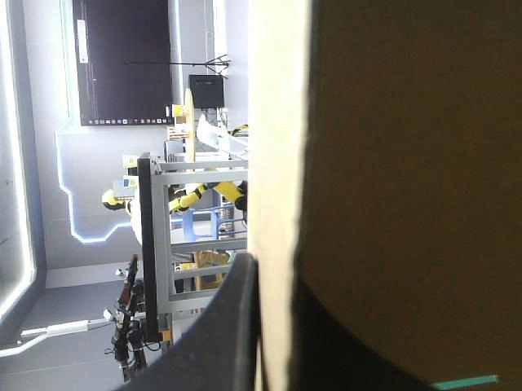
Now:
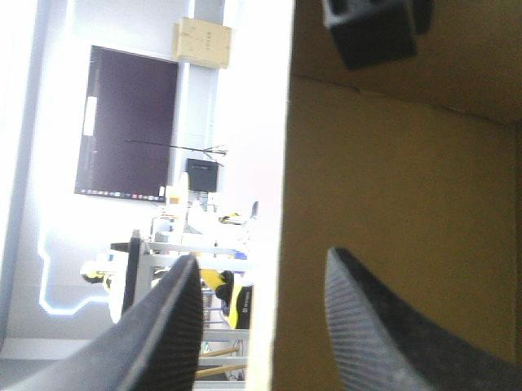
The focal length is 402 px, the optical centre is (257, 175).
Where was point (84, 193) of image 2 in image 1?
[92, 124]
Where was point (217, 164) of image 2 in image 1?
[221, 77]
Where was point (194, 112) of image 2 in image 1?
[189, 24]
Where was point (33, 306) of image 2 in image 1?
[66, 238]
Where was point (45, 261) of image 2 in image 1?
[69, 195]
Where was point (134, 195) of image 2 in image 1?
[142, 121]
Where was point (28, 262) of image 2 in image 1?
[53, 197]
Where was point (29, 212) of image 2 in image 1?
[42, 149]
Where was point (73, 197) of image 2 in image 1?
[82, 130]
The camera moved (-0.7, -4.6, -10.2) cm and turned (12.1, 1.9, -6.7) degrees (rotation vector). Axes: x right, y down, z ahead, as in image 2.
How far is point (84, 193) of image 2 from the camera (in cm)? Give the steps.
Same point in image 1: (92, 124)
Lens distortion: small
Without the rotation = (92, 124) rotated by (-12.1, -1.9, 6.7) degrees = (80, 189)
Disparity in x = 80 - 84 = -4 px, too small to triangulate
Depth by eye ~ 499.7 cm
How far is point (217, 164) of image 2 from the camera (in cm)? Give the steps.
Same point in image 1: (221, 77)
Lens distortion: small
Without the rotation = (221, 77) rotated by (-12.1, -1.9, 6.7) degrees = (215, 159)
Disparity in y = 159 - 164 = -5 px, too small to triangulate
Depth by eye ~ 503.0 cm
